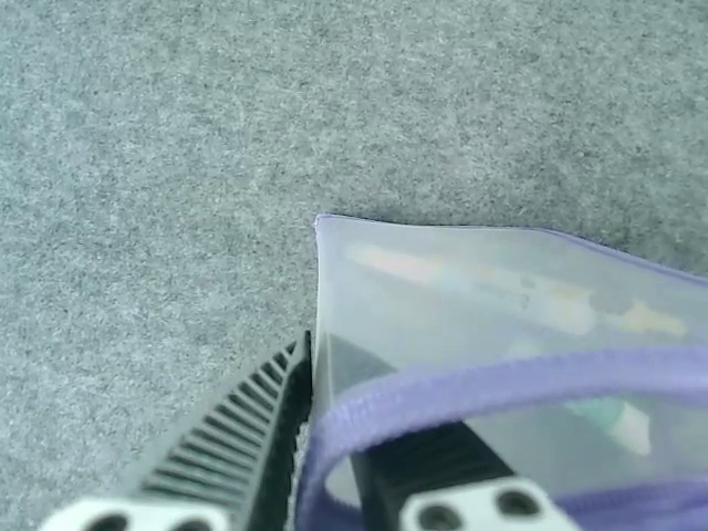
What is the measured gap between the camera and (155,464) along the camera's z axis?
0.276 ft

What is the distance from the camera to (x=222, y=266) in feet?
0.951

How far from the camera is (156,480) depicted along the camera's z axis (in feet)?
0.264

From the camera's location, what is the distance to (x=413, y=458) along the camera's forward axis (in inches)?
3.47

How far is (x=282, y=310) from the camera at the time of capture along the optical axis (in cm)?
28.4

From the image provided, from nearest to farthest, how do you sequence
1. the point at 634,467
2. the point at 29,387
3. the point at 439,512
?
the point at 439,512 → the point at 634,467 → the point at 29,387

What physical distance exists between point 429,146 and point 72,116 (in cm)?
22.1

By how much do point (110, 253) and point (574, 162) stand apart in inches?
10.87

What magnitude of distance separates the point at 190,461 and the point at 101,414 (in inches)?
8.98

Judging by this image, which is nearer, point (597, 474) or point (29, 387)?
point (597, 474)

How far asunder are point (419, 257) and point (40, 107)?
0.831ft

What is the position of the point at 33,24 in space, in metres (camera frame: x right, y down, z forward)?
(-0.207, -0.157, 0.324)

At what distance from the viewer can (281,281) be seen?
0.287 meters

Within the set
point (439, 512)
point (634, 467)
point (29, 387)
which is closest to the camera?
point (439, 512)

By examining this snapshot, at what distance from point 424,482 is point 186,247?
0.242 m

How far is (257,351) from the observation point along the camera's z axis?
28.0 cm

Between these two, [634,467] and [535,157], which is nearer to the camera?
[634,467]

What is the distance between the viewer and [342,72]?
1.008 feet

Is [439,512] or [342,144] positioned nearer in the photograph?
[439,512]

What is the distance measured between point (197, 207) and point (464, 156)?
0.160m

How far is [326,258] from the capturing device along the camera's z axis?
28.2cm

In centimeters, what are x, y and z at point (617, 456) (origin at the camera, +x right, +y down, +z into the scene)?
(12.8, 9.2, 24.1)

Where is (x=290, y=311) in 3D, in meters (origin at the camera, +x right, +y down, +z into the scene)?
(-0.035, 0.026, 0.283)
